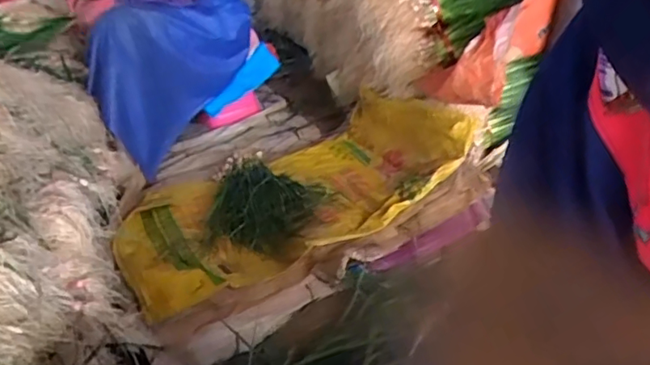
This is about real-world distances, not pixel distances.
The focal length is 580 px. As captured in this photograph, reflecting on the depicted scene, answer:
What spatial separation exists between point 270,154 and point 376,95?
0.37m

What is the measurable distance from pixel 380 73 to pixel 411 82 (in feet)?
0.41

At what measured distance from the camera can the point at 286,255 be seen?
1212 millimetres

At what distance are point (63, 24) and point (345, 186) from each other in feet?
2.88

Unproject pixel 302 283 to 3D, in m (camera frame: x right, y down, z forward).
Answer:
(-0.045, 0.206, 1.176)

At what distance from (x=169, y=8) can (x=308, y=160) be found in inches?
22.69

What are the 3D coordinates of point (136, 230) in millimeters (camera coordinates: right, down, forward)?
(-420, 107, 1290)

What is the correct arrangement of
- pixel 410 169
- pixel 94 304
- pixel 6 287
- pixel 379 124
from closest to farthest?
pixel 6 287, pixel 94 304, pixel 410 169, pixel 379 124

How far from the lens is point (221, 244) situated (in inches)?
49.55

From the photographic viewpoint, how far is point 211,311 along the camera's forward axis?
1108 mm

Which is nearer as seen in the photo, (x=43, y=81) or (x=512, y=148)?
(x=512, y=148)

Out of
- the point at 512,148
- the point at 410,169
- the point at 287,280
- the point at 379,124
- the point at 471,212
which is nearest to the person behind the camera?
the point at 512,148

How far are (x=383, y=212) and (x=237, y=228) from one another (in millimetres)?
338

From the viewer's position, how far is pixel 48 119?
3.393 feet

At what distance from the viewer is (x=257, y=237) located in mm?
1305

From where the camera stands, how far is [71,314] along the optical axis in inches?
32.46

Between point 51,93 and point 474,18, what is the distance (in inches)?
45.12

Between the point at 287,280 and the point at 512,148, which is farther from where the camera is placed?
the point at 287,280

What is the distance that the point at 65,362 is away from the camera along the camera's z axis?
0.79m

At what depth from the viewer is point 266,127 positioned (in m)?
2.05

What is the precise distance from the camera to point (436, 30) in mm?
1687

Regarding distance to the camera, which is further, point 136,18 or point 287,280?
point 136,18

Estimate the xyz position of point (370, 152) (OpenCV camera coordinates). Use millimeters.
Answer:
(132, -88, 1674)
